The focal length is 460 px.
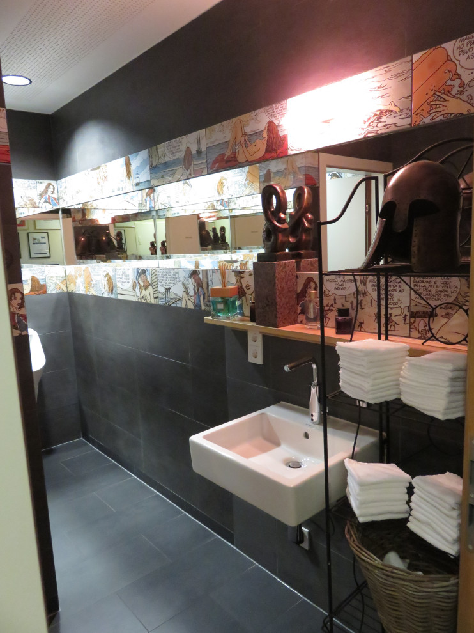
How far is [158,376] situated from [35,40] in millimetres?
2024

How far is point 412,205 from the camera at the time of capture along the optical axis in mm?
1109

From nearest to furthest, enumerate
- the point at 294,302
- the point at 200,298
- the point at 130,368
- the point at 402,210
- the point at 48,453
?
the point at 402,210 < the point at 294,302 < the point at 200,298 < the point at 130,368 < the point at 48,453

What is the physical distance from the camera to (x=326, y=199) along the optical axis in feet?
5.98

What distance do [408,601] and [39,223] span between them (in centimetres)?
363

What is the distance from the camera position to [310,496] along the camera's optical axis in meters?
1.53

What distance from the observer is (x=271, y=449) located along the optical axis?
6.62 ft

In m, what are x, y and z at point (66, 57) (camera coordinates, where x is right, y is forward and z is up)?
(-1.01, 2.74, 1.53)

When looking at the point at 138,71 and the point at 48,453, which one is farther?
the point at 48,453

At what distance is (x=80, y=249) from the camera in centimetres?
367

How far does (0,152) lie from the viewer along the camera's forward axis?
184 centimetres

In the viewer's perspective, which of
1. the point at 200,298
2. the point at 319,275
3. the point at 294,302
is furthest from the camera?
the point at 200,298

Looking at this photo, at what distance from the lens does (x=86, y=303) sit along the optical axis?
12.1 feet

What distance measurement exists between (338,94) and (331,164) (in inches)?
9.8

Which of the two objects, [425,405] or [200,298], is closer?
[425,405]

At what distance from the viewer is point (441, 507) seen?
1.18 meters

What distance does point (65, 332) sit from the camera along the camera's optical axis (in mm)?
3969

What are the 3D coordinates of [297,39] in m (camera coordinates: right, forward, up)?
(0.24, 1.85, 1.11)

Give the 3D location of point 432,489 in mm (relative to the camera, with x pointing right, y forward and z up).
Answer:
(511, 1208, -451)

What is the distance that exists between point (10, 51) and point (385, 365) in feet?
8.92

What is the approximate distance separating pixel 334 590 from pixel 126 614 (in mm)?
951

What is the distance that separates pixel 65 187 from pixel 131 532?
268 centimetres

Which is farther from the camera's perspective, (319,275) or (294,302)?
(294,302)
